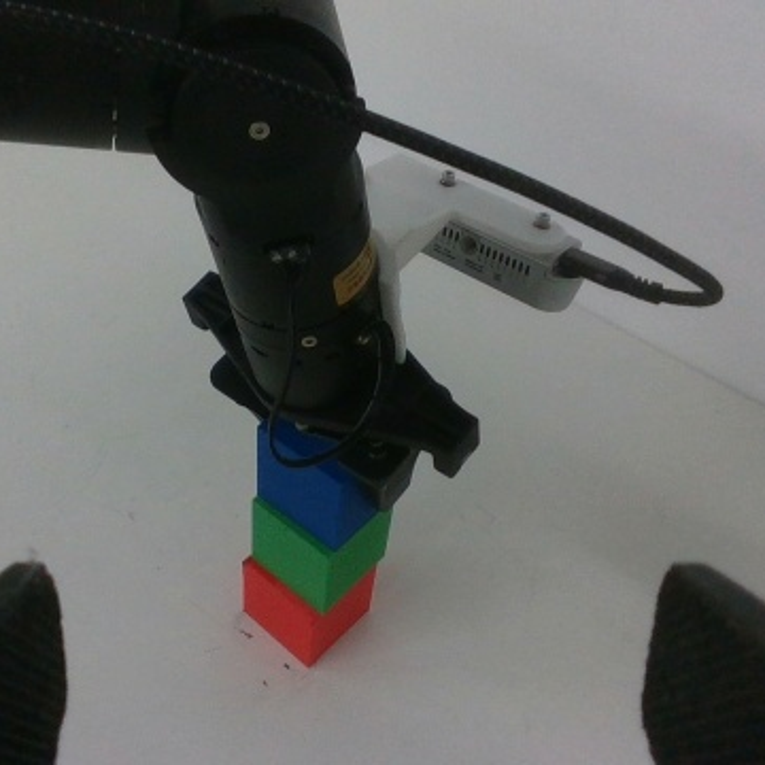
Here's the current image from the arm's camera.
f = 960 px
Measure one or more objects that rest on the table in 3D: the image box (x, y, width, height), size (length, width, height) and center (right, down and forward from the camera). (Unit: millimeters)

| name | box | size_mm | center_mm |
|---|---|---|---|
| red cube | [242, 559, 134, 108] | [67, 33, 49] | [-42, 124, 505] |

